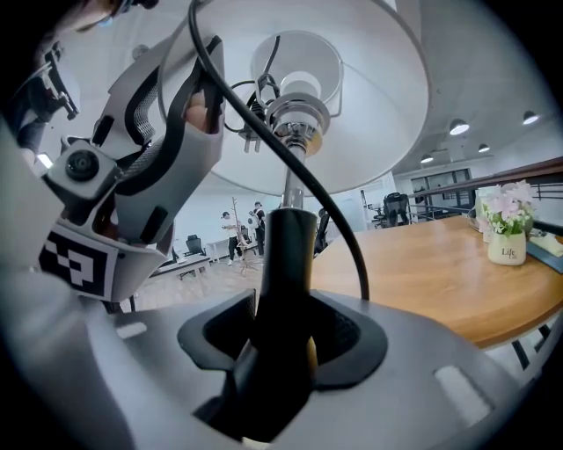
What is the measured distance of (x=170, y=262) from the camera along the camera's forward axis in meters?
1.01

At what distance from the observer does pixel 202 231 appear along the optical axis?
3759mm

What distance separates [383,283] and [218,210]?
4.38 meters

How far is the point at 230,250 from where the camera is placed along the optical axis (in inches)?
140.06

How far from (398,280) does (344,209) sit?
3.14 meters

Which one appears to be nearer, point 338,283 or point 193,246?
point 338,283

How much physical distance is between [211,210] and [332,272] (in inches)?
167.15

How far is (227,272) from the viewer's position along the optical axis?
9.159 feet

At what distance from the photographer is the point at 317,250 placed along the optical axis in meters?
2.19

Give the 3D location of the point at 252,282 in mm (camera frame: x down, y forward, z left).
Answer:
(1022, 2125, 517)

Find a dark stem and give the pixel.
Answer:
(287, 263)

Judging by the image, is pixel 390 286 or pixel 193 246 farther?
pixel 193 246

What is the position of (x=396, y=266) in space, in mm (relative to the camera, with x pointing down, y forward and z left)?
(139, 331, -358)

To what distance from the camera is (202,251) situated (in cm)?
369.8

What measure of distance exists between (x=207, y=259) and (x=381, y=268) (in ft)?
4.49

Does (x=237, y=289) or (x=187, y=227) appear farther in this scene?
(x=187, y=227)

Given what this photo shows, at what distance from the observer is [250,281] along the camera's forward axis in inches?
85.68

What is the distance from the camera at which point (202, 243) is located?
3.74 meters
